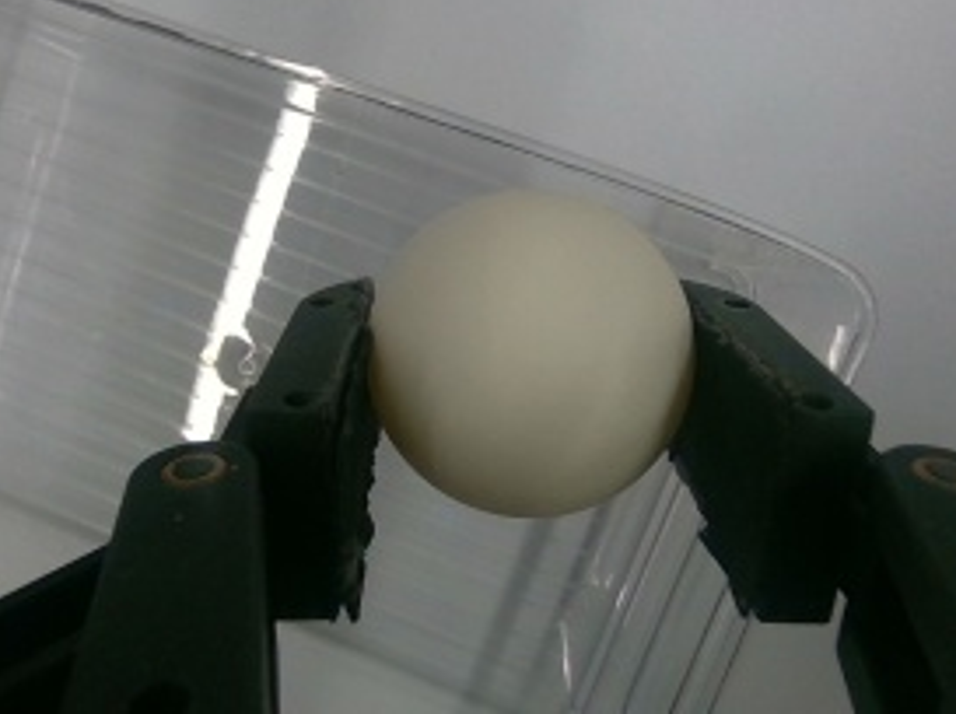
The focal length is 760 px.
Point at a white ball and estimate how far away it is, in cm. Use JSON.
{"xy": [530, 306], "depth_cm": 7.5}
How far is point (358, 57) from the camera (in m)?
0.22
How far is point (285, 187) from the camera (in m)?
0.23
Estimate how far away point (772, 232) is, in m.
0.21
